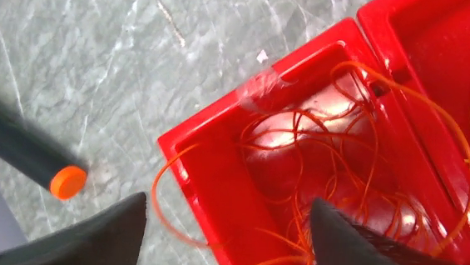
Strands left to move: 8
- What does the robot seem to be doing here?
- It seems to be handling thin orange strands in or around a red container.
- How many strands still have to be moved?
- 8 strands
- For a 0.06 meters opening, is the orange cap located at (67,181) narrow enough?
- Yes.
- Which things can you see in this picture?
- I can see red containers, tangled orange strands, a black cylinder with an orange end, dark gripper fingers and a grey mottled surface.
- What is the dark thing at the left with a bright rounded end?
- A black cylinder with an orange tip
